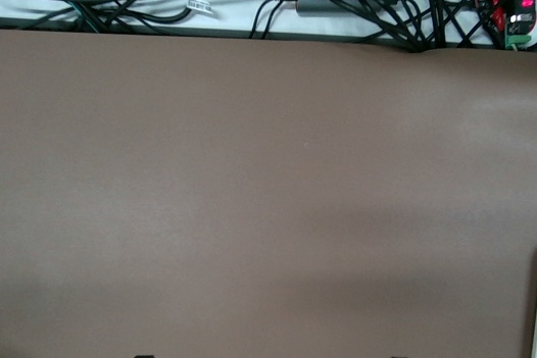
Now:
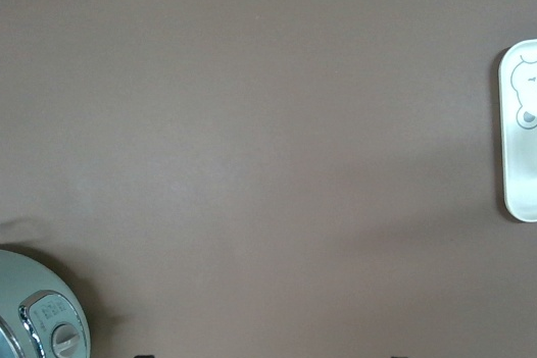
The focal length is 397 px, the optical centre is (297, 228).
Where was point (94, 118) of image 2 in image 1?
[89, 203]
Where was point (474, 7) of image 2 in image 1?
[529, 189]
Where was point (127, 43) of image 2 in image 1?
[153, 131]
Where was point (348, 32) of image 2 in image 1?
[399, 181]
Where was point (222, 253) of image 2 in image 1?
out of view
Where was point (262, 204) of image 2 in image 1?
[262, 346]
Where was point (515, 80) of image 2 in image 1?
out of view
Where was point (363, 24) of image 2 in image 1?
[417, 178]
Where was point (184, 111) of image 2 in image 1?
[198, 221]
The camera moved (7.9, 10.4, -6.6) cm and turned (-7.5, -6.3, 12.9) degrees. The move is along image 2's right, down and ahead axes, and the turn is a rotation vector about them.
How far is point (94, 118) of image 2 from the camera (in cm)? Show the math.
Same point in image 1: (89, 203)
Lens distortion: small
Corrected for the turn = (89, 203) rotated by (7.5, 6.3, -12.9) degrees = (134, 194)
Shift in y = 194 − 118 = 76 px
Pixels from centre = 194 − 228 = -34 px
Depth = (focal length × move down − pixels from centre × move ahead) ÷ shift = (397 × 10.4 − (-34) × (-6.6)) ÷ 76 = (4128.8 − 224.4) ÷ 76 = 3904.4 ÷ 76 = 51.4 cm
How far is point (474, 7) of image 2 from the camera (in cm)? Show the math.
Same point in image 1: (529, 189)
Lens distortion: small
Corrected for the turn = (529, 189) rotated by (7.5, 6.3, -12.9) degrees = (578, 69)
Shift in x = 578 − 474 = 104 px
Pixels from centre = 578 − 297 = 281 px
Depth = (focal length × move right − pixels from centre × move ahead) ÷ shift = (397 × 7.9 − 281 × (-6.6)) ÷ 104 = (3136.3 − (-1854.6)) ÷ 104 = 4990.9 ÷ 104 = 48.0 cm
